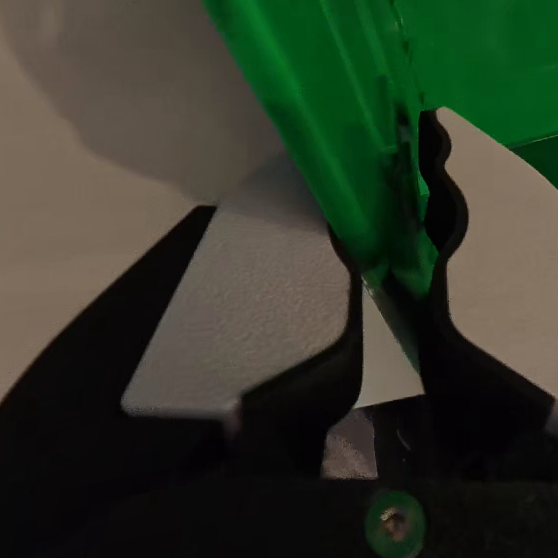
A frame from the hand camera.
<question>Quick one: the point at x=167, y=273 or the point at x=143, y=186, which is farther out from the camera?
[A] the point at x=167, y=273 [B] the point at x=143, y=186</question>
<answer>B</answer>
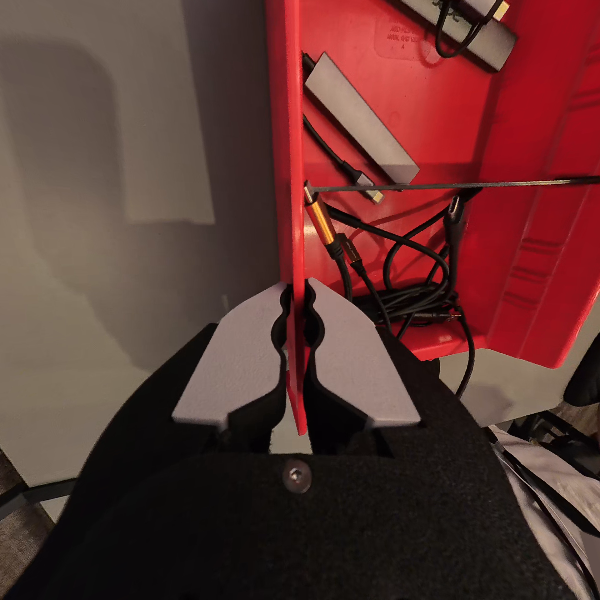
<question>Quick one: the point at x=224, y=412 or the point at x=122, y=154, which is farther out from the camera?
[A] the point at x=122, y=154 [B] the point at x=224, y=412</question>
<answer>A</answer>
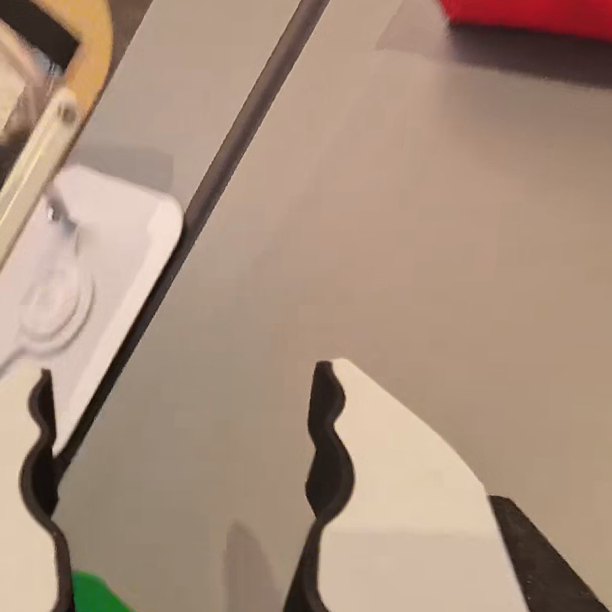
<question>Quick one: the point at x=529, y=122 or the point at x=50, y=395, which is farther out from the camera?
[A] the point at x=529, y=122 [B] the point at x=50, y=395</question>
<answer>A</answer>
